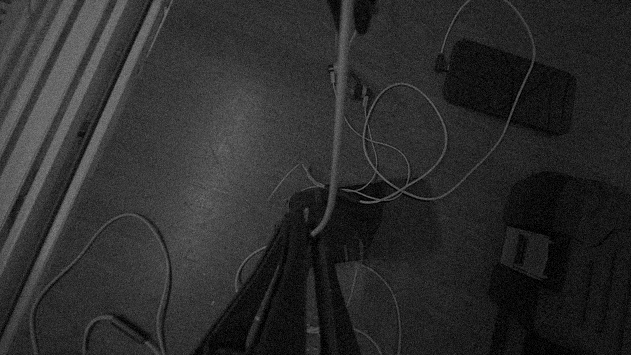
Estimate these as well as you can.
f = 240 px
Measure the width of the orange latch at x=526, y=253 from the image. 0.041 metres
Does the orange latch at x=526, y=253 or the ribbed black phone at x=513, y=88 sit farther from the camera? the ribbed black phone
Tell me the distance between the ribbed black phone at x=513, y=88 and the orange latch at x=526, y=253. 0.174 metres
